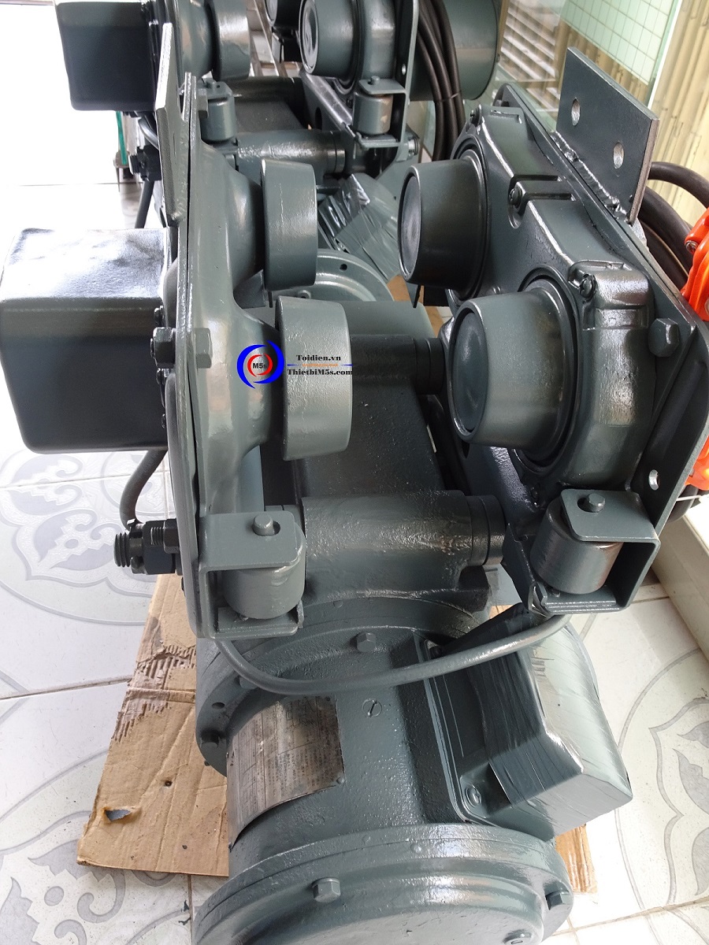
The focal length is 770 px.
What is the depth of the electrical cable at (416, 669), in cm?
51.6
